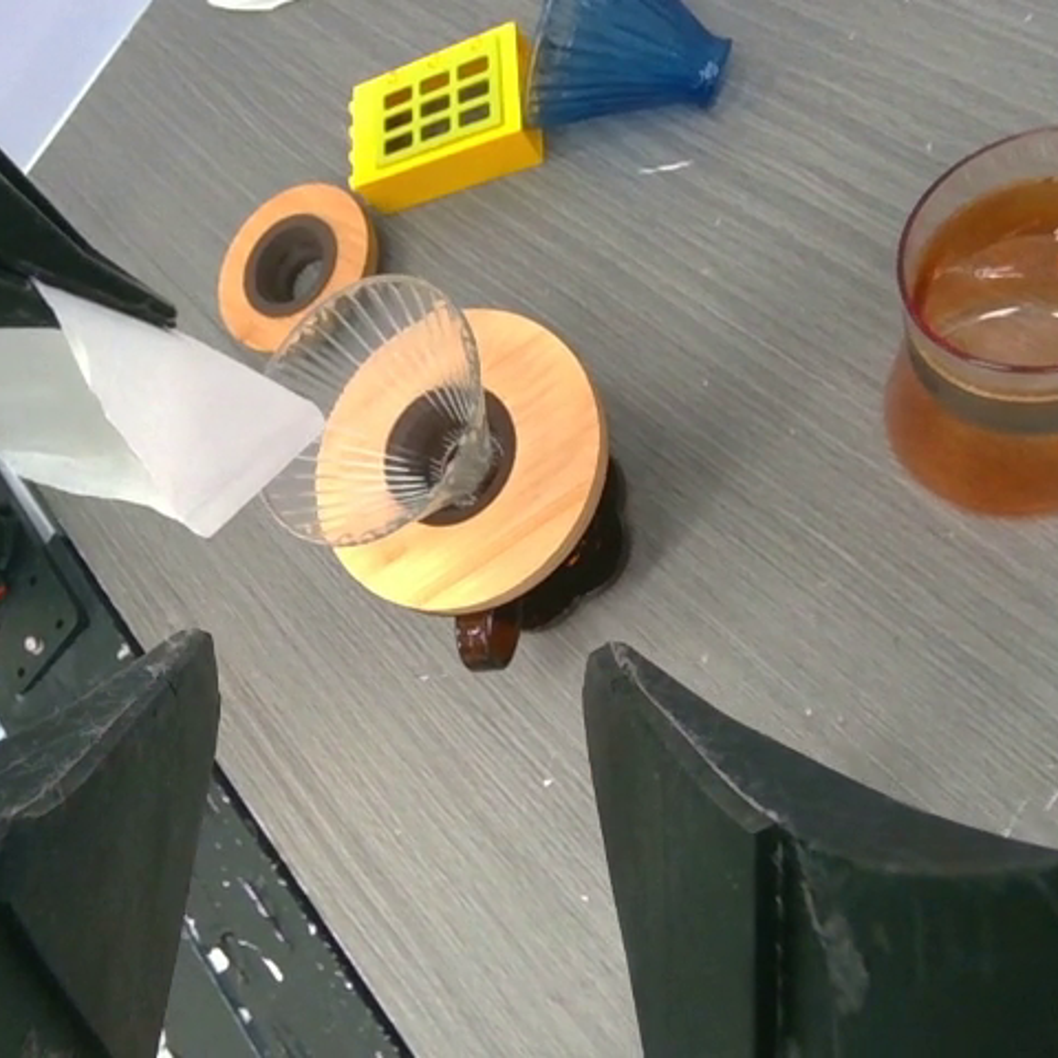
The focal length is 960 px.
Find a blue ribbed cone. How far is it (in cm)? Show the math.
Position in the image: (627, 56)
Opposite edges: (534, 63), (726, 63)
Size in pixels = 726 − 534 = 192 px
Actual size ≈ 8.6 cm
Depth = focal length × actual size / size in pixels = 960 × 8.6 / 192 = 43.0 cm
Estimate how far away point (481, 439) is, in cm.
32.7
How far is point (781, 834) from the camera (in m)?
0.071
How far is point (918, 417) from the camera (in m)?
0.330
